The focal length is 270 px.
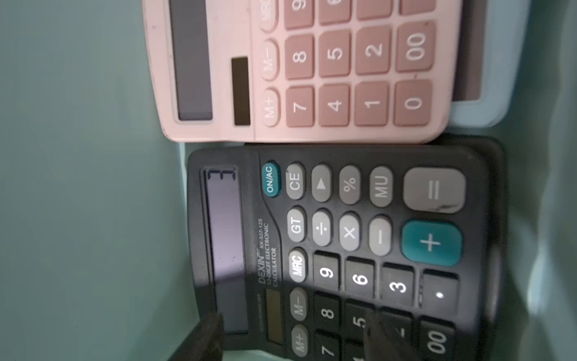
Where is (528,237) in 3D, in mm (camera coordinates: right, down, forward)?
(105, 23, 116)

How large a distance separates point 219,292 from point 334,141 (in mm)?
110

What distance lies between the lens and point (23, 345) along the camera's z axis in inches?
4.03

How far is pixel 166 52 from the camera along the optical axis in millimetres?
140

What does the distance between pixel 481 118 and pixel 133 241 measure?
168 millimetres

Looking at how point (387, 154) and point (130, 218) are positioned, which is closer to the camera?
point (387, 154)

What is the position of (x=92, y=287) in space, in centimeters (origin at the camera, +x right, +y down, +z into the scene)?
(-8.7, 4.4, 12.4)

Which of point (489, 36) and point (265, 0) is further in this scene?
point (265, 0)

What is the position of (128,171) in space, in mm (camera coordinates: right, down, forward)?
(-79, -4, 138)

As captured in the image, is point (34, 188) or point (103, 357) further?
point (103, 357)

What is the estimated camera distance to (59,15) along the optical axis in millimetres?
107

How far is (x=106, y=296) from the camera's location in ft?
0.43

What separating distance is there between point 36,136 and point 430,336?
0.18 metres

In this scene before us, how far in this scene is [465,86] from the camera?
0.10 m

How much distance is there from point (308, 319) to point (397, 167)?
92 millimetres

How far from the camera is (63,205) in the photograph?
11.3 centimetres

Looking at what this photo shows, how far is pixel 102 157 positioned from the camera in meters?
0.13

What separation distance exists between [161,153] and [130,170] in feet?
0.07

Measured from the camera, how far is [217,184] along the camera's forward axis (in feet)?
0.50

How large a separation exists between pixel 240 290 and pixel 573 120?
170mm

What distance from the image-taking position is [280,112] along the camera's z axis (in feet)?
0.42
